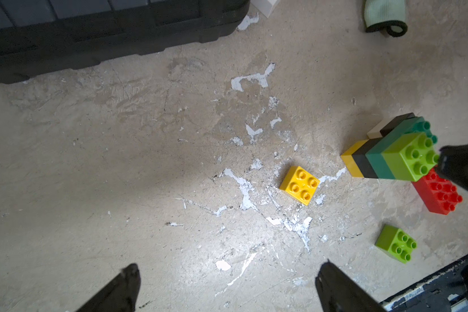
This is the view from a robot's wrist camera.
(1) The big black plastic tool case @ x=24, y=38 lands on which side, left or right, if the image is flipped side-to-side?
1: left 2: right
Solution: 2
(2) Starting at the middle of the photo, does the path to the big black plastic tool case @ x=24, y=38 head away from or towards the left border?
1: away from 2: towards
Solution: 2
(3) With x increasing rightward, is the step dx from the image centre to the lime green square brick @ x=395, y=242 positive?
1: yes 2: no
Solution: 1
